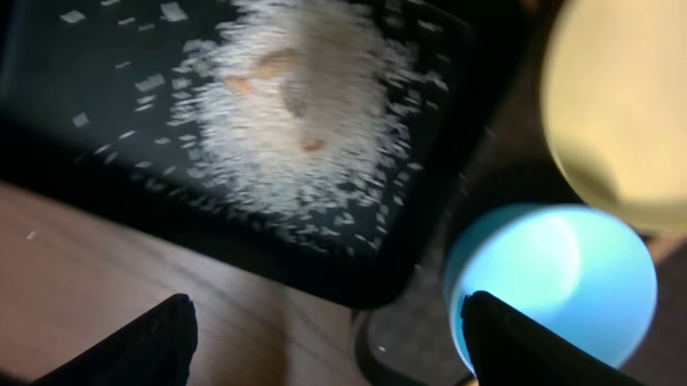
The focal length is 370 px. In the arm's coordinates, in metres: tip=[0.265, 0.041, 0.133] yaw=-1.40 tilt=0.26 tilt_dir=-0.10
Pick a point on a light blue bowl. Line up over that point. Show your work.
Light blue bowl: pixel (554, 257)
Where the gripper would land: (308, 190)
Offset right in the image ≈ 0.170 m
Offset up in the image ≈ -0.046 m
Image right, in the arm's axes = (cos(yaw), sin(yaw)) = (cos(-1.40), sin(-1.40)) = (0.170, -0.985)
Image up, in the arm's axes = (-sin(yaw), cos(yaw)) = (0.985, 0.170)
Move = offset right × image right + offset up × image up = 0.170 × (0.170, -0.985) + (-0.046) × (0.985, 0.170) = (-0.016, -0.175) m
Target = tip + move = (0.265, 0.041) + (-0.016, -0.175) = (0.249, -0.134) m
Length of the move = √((-0.016)² + (-0.175)²) = 0.176 m
Lined up before the move (within 0.02 m)? 0.176 ≥ 0.02, so no
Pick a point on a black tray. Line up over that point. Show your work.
Black tray: pixel (22, 145)
Where the gripper would land: (308, 190)
Offset right in the image ≈ -0.172 m
Offset up in the image ≈ 0.028 m
Image right, in the arm's axes = (cos(yaw), sin(yaw)) = (cos(-1.40), sin(-1.40)) = (0.170, -0.985)
Image up, in the arm's axes = (-sin(yaw), cos(yaw)) = (0.985, 0.170)
Move = offset right × image right + offset up × image up = -0.172 × (0.170, -0.985) + 0.028 × (0.985, 0.170) = (-0.002, 0.174) m
Target = tip + move = (0.265, 0.041) + (-0.002, 0.174) = (0.263, 0.215) m
Length of the move = √((-0.002)² + 0.174²) = 0.174 m
Lined up before the move (within 0.02 m)? 0.174 ≥ 0.02, so no
